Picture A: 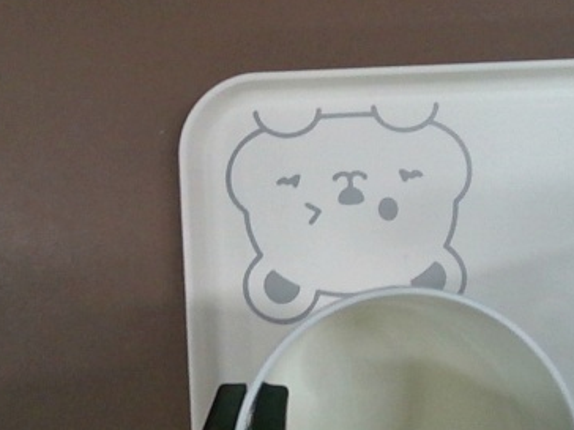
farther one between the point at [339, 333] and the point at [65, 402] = point at [65, 402]
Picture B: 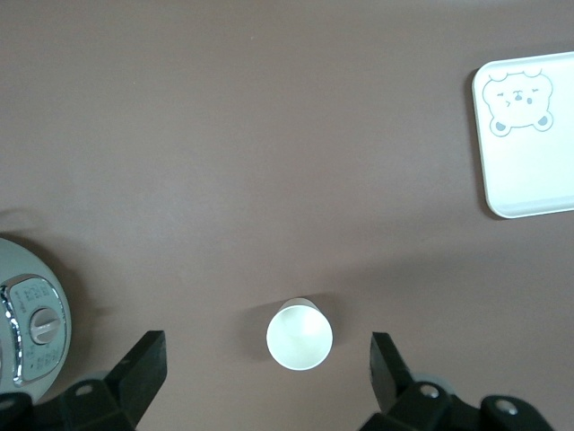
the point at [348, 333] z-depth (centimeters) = 48.9
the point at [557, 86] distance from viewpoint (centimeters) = 49.5
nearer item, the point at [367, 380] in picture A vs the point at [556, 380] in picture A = point at [556, 380] in picture A
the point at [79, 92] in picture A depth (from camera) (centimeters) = 26.2
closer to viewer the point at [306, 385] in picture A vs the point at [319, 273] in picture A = point at [306, 385] in picture A
